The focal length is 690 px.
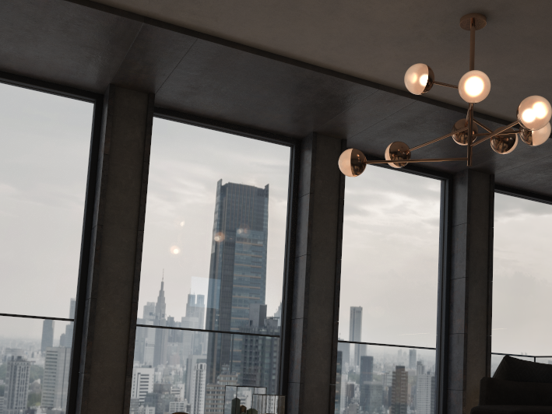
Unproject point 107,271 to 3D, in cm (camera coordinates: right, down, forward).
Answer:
(-137, 54, 570)

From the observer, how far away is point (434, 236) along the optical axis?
7.51 meters

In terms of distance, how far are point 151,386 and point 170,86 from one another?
8.38ft

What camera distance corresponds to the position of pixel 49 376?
5.60m

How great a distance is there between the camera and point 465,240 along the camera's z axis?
7314 mm

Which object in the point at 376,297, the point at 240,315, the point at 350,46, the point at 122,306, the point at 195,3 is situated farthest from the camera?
the point at 376,297

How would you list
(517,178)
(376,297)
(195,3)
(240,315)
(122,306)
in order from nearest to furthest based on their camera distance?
1. (195,3)
2. (122,306)
3. (240,315)
4. (376,297)
5. (517,178)

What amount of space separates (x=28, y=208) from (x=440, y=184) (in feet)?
14.1

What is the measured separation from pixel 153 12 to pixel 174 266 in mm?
2241

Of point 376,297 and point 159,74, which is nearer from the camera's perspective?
point 159,74

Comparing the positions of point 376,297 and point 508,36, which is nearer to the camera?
point 508,36

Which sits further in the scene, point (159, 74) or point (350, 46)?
point (159, 74)

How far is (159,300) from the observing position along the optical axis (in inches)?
240

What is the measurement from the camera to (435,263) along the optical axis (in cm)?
744

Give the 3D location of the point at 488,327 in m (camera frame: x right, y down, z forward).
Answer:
(2.30, 1.29, 7.21)

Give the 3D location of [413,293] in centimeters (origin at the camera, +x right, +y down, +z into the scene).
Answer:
(147, 92, 724)

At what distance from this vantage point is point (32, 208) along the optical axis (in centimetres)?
583

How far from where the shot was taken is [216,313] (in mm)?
6293

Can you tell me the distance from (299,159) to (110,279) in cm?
227

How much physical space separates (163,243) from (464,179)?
3.39m

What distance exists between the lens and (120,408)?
18.1ft

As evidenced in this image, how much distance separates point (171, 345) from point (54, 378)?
1005 mm

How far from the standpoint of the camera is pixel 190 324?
6167mm
